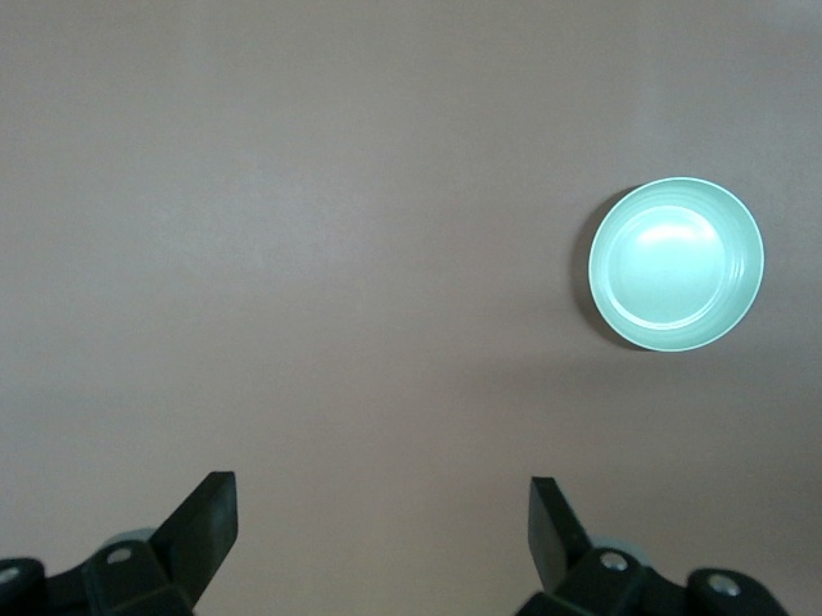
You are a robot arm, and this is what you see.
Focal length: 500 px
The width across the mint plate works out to 7.9 inches.
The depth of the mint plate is 23.1 inches.
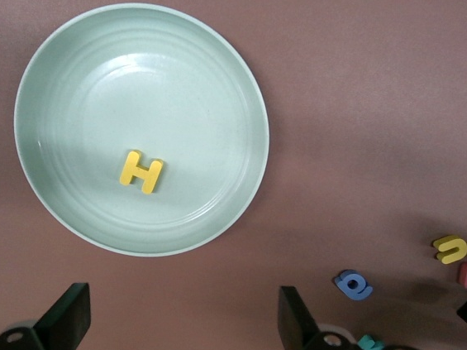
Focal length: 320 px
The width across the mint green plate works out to 7.7 inches.
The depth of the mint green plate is 9.6 inches.
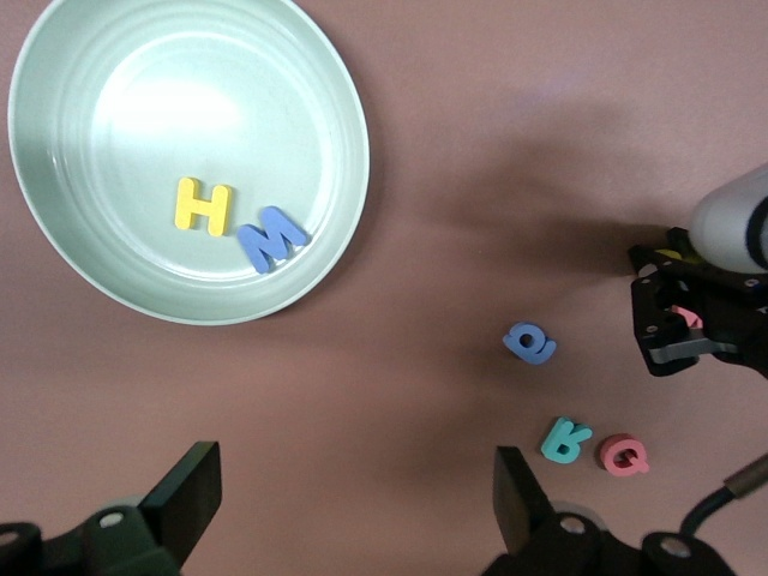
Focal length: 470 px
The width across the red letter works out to 1.4 inches.
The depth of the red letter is 13.9 inches.
